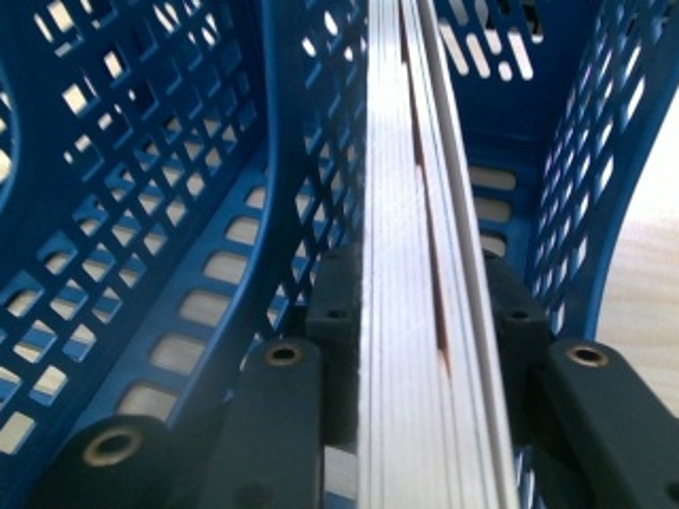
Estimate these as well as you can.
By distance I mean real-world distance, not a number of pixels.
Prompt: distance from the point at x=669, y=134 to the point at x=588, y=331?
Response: 0.258 m

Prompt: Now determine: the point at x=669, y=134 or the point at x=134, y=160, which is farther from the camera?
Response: the point at x=669, y=134

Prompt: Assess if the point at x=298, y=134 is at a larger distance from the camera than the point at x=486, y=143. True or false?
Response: false

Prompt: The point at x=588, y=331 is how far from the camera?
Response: 0.083 m

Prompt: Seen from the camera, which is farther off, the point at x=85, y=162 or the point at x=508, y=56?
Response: the point at x=508, y=56

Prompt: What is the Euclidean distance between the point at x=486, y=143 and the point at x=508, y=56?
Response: 0.051 m

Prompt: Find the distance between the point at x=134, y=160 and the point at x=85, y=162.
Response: 0.023 m

